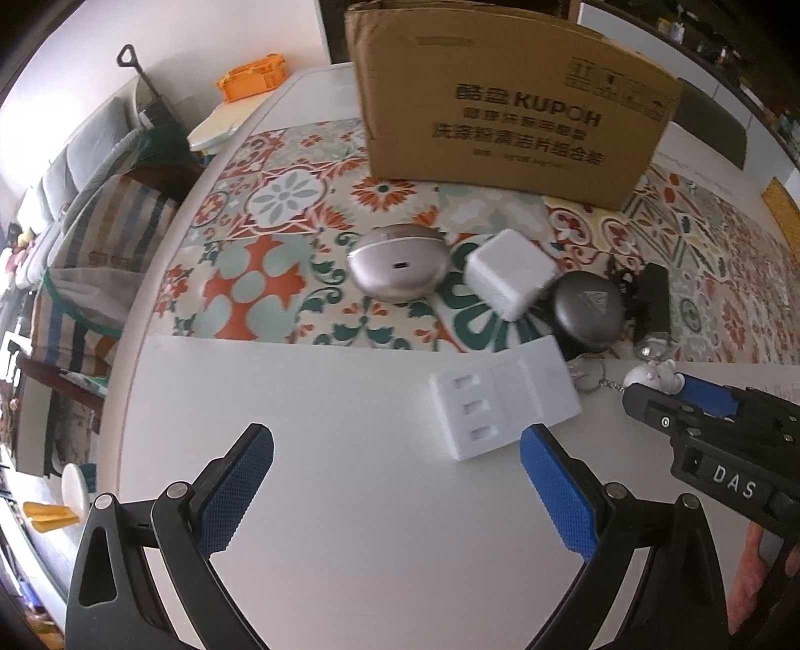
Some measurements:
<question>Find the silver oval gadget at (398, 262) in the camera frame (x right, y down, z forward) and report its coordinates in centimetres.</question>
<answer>[0.1, -4.4, 17.2]</answer>
